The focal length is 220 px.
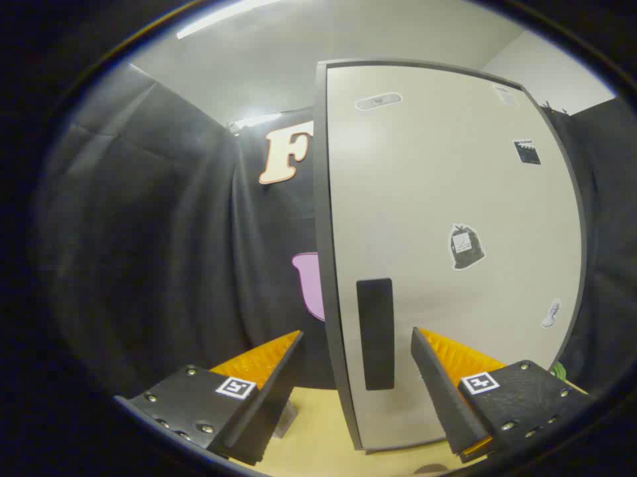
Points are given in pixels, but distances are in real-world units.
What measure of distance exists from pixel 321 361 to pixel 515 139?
0.95 meters

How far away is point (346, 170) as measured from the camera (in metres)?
0.22

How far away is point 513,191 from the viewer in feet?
0.55

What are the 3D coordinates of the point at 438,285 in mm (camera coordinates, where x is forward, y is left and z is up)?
(190, -119, -54)

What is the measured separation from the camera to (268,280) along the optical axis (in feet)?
2.77

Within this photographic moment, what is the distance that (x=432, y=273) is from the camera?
0.629 feet

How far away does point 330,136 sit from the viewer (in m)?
0.23

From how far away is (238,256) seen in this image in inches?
34.84

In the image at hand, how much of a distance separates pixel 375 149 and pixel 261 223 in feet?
2.39

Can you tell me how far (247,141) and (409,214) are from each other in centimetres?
103.7

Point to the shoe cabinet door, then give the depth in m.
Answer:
(447, 199), 0.190 m

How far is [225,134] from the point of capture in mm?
888

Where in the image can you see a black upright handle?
[375,334]

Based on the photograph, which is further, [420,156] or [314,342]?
[314,342]

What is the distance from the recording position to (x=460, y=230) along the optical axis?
18.5 cm

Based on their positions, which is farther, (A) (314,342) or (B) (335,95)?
(A) (314,342)

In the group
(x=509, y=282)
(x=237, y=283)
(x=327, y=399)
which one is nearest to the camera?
(x=509, y=282)

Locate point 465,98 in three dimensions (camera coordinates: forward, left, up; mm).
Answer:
(183, -183, 229)

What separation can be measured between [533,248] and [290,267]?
761mm
